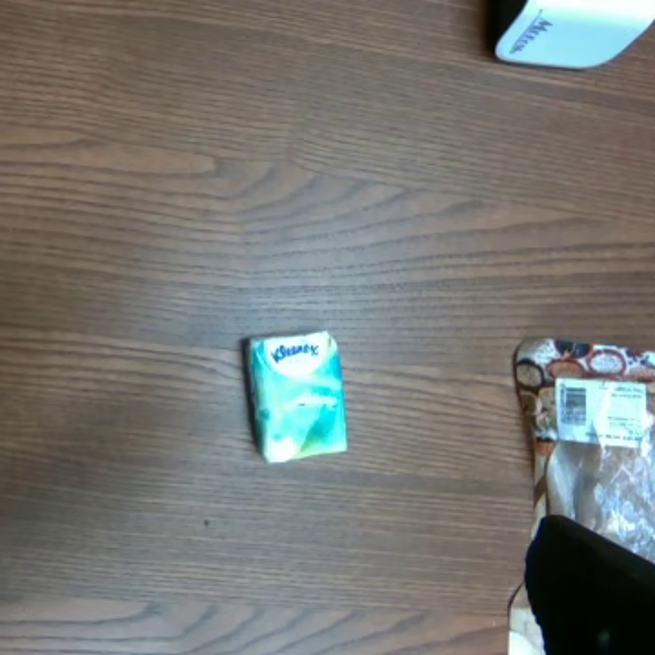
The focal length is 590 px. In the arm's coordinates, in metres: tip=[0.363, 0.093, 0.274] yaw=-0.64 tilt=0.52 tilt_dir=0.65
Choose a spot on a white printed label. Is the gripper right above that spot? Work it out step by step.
White printed label: pixel (601, 410)
Going straight down, the gripper lands at: (178, 401)
Error right in the picture ≈ 0.284 m
Error up in the picture ≈ -0.007 m
Picture right, in the arm's axes = (cos(yaw), sin(yaw)) = (cos(-0.64), sin(-0.64)) = (0.802, -0.597)
Picture up, in the arm's axes = (-sin(yaw), cos(yaw)) = (0.597, 0.802)
Move = error right · picture right + error up · picture up = 0.284 · (0.802, -0.597) + (-0.007) · (0.597, 0.802) = (0.224, -0.175) m
Target = tip + move = (0.363, 0.093) + (0.224, -0.175) = (0.587, -0.082) m
Length of the move = √(0.224² + (-0.175)²) = 0.284 m
Lined up (within 0.02 m)? 0.284 ≥ 0.02, so no
